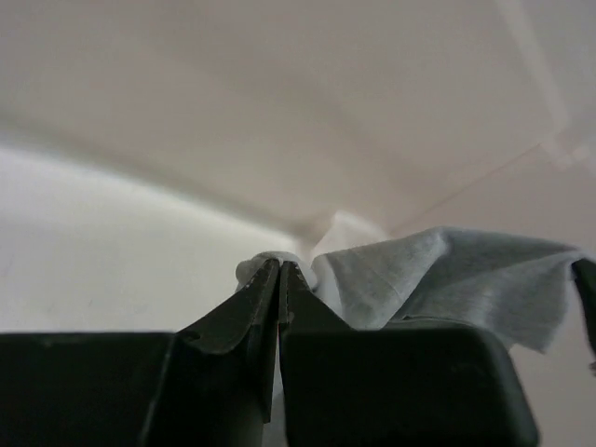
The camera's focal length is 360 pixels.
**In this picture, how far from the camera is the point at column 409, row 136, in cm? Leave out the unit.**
64.3

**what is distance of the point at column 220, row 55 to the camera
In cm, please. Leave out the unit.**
44.8

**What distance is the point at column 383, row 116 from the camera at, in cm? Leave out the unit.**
59.2

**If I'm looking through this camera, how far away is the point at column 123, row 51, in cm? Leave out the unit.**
42.1

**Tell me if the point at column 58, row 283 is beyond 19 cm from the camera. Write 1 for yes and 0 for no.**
1

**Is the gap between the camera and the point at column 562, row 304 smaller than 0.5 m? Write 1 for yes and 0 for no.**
1

